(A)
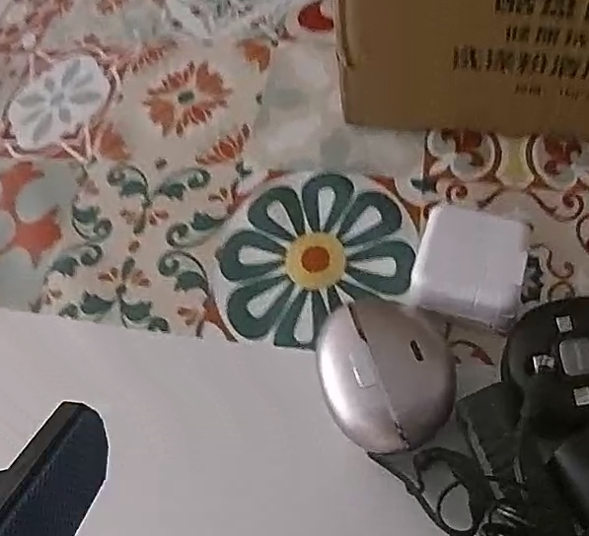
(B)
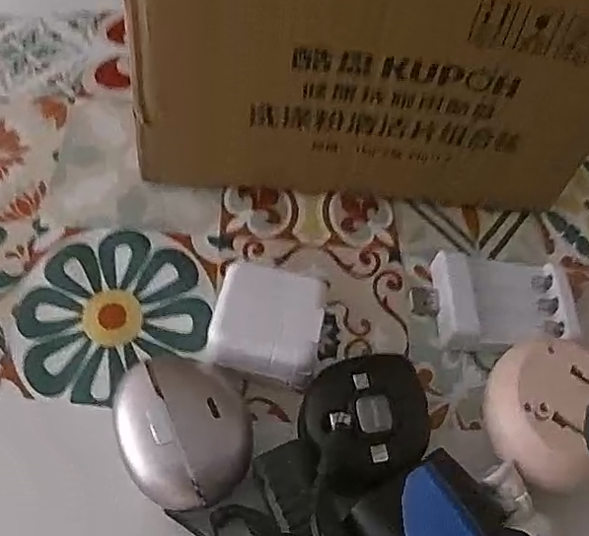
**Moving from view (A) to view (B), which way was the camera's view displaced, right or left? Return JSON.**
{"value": "right"}

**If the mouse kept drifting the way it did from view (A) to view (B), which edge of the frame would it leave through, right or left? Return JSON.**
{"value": "left"}

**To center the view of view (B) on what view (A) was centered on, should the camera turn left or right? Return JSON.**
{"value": "left"}

